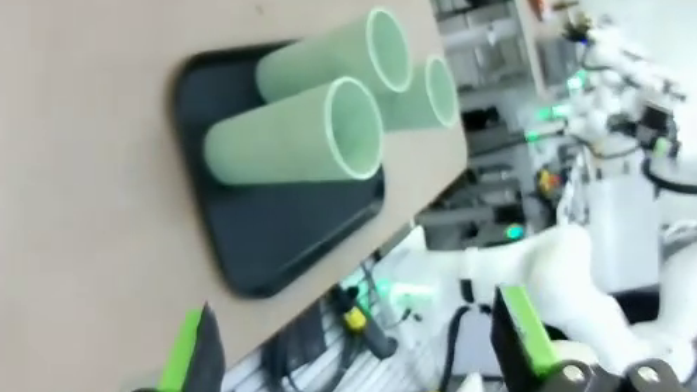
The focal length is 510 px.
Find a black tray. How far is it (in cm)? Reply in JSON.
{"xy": [271, 231], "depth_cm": 56.1}
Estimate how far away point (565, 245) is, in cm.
84.0
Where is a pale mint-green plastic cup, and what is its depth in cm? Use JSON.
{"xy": [318, 135], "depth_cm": 40.8}
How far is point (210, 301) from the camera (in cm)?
47.2
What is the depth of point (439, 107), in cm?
63.5
